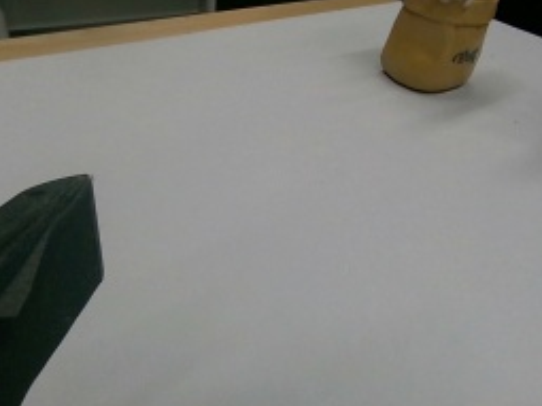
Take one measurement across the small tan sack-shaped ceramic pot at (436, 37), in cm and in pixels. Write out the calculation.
True size ~ 7.1 cm
Edge pixels: (397, 18), (478, 49)
Size in the image = sqrt((478 - 397)**2 + (49 - 18)**2) = 87 px
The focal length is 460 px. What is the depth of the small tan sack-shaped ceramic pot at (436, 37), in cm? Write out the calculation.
Depth = focal length * true size / size in the image = 460 * 7.1 / 87 = 37.5 cm
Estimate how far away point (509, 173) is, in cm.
30.5
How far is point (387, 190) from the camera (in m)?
0.276
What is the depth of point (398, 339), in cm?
19.3
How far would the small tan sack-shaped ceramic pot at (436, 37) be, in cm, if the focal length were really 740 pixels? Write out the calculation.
Depth = focal length * true size / size in the image = 740 * 7.1 / 87 = 60.4 cm
